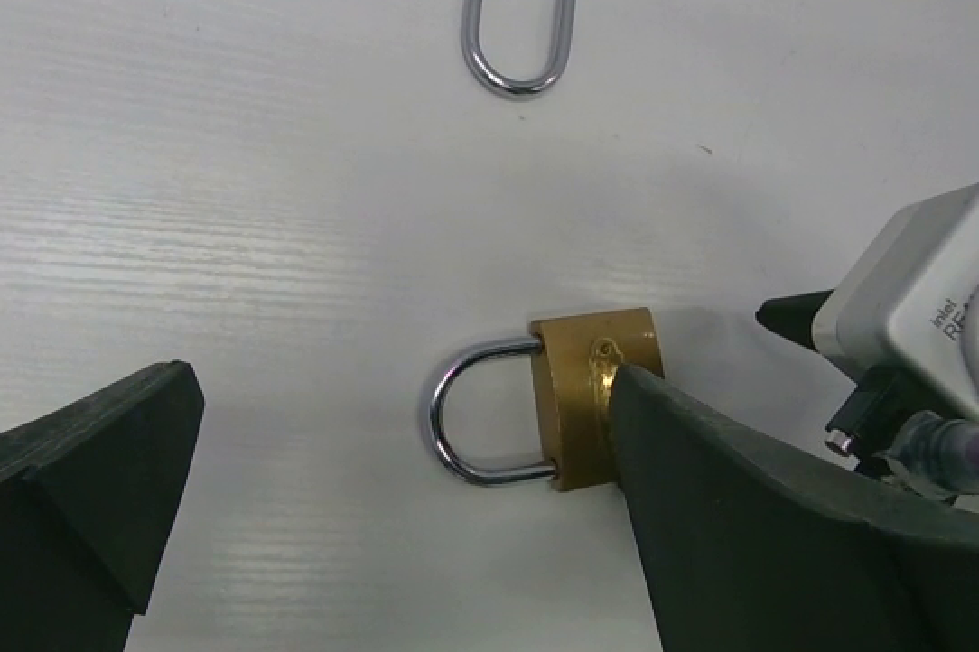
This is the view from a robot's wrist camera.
If objects in the photo were listed from top to bottom, which of the brass padlock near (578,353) or the curved steel shackle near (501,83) would come earlier? the curved steel shackle
Suppose the brass padlock is slid to the right in the camera's view while the gripper stays still. Relative to the gripper, is the brass padlock moving toward it or away from it? away from it
To get closer to the brass padlock, which way should the gripper slide sideways in the camera's view, right or left? right
